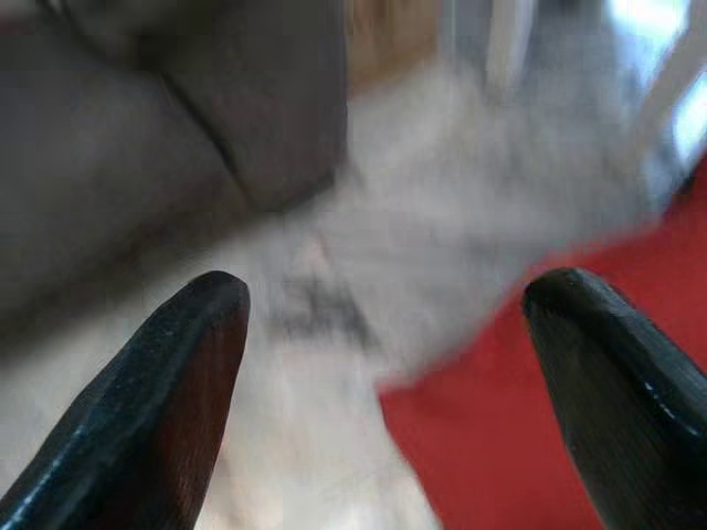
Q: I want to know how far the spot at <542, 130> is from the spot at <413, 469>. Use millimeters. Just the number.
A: 636
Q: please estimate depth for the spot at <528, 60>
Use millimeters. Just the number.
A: 875
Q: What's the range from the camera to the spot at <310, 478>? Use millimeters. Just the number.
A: 655
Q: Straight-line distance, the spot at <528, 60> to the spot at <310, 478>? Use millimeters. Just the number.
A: 859
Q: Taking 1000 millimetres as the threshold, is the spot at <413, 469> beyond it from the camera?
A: No
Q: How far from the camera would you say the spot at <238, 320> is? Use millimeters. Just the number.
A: 93
